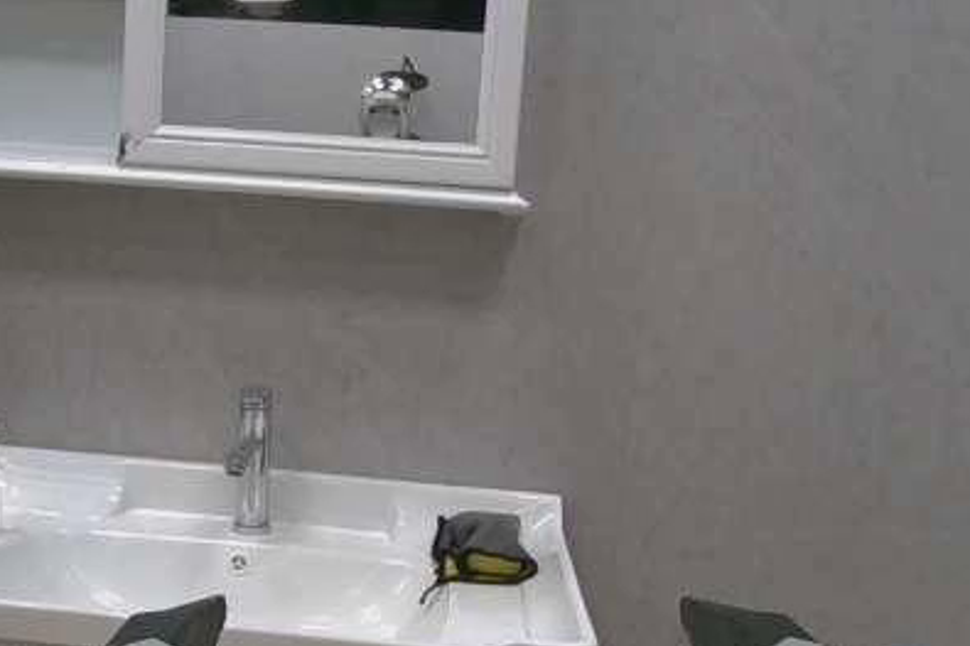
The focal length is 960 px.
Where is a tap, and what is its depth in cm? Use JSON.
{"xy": [249, 463], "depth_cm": 122.6}
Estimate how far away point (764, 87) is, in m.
1.211
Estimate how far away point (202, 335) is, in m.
1.307
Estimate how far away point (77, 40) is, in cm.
126.3
